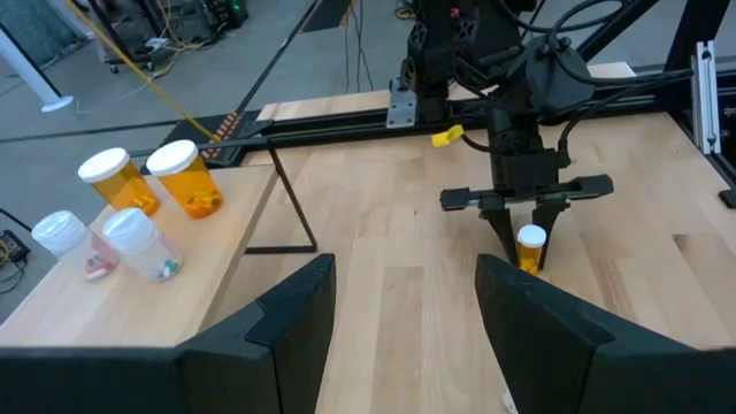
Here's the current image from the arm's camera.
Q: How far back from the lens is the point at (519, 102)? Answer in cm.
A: The point at (519, 102) appears at a camera distance of 37.5 cm.
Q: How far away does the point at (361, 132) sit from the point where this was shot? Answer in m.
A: The distance between the lens and the point at (361, 132) is 0.671 m.
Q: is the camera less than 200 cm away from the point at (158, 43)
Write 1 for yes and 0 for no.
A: 0
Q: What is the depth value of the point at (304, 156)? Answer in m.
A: Measured from the camera, the point at (304, 156) is 0.680 m away.
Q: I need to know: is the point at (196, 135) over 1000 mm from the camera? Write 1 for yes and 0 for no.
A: 1
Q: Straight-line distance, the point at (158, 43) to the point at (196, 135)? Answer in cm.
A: The segment joining the point at (158, 43) and the point at (196, 135) has a length of 199.1 cm.
